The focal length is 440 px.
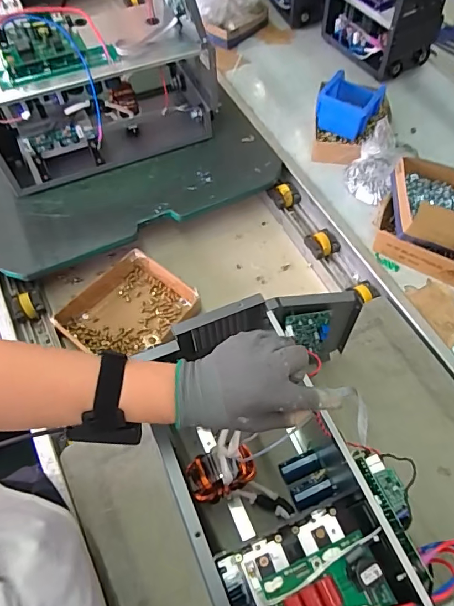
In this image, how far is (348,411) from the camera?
0.618 metres

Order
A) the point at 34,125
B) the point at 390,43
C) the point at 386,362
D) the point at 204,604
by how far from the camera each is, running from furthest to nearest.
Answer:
the point at 390,43 → the point at 34,125 → the point at 386,362 → the point at 204,604

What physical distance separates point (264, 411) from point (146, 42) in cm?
77.9

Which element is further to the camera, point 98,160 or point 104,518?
point 98,160

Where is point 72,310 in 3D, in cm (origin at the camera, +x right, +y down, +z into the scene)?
(-28.7, 1.9, 85.0)

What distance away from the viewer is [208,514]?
0.579 meters

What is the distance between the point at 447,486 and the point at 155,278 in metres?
0.634

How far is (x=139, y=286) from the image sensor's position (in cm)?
91.1

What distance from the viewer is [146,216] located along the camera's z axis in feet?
2.949

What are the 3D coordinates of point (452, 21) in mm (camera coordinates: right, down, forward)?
(703, -862, 1407)

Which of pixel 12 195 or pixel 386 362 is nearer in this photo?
pixel 386 362

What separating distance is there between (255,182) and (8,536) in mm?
761

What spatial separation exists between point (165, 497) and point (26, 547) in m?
0.245

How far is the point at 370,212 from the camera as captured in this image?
0.899 metres

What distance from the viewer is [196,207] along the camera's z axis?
91.3 cm

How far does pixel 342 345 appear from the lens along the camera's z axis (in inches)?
27.06

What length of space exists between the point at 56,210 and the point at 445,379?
79.3cm

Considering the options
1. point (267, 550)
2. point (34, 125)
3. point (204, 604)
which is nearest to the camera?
point (267, 550)

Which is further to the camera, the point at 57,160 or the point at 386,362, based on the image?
the point at 57,160

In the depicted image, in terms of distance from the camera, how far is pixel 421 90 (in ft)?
3.526

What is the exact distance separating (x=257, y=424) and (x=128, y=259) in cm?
58.5

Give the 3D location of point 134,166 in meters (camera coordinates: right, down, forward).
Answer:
(-0.193, -0.282, 0.980)

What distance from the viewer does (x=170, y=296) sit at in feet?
2.926
